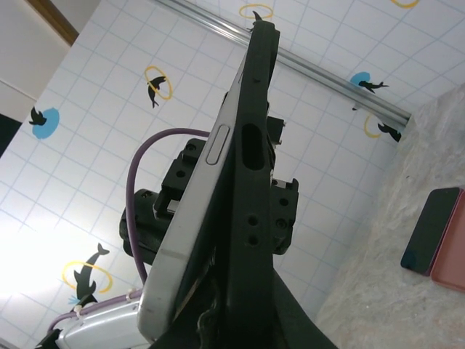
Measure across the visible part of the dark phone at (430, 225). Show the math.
Actual span ~ 14.5 cm
Edge pixels: (413, 270), (446, 188)
Span in the image = sqrt((446 - 413)**2 + (270 - 188)**2) = 88 px
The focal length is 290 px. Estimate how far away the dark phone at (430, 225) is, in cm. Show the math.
Depth = focal length * actual span / span in the image = 290 * 14.5 / 88 = 47.8 cm
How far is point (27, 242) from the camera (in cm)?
75.5
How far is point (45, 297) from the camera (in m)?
0.74
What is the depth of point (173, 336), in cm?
5.4
